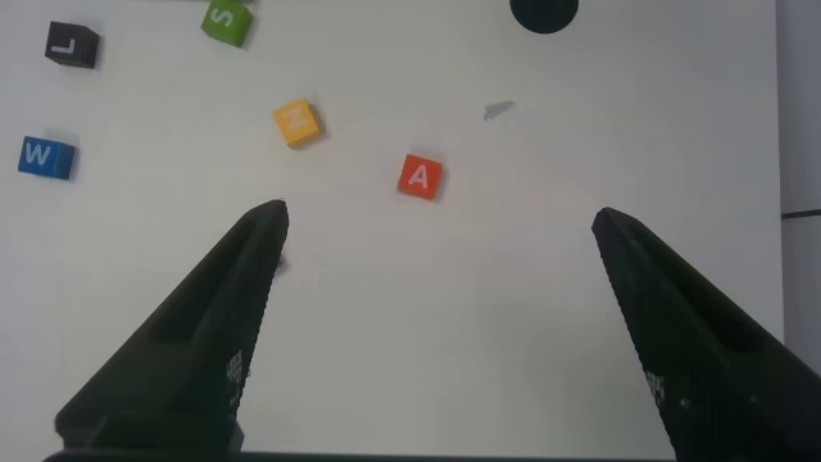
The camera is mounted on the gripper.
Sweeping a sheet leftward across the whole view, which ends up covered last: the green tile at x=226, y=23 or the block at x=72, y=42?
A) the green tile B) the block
B
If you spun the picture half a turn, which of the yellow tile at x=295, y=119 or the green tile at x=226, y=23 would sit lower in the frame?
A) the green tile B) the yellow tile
A
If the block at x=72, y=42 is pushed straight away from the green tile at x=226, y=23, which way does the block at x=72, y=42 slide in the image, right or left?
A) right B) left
B
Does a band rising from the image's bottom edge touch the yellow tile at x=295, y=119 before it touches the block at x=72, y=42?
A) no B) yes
B
